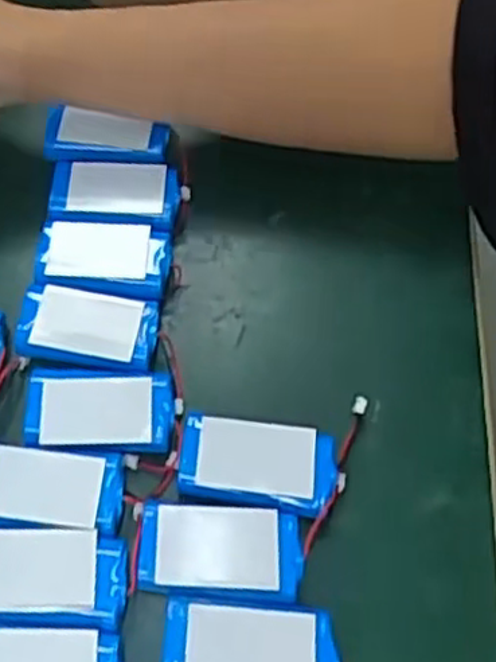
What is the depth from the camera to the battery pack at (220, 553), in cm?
36.3
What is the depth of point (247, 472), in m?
0.37
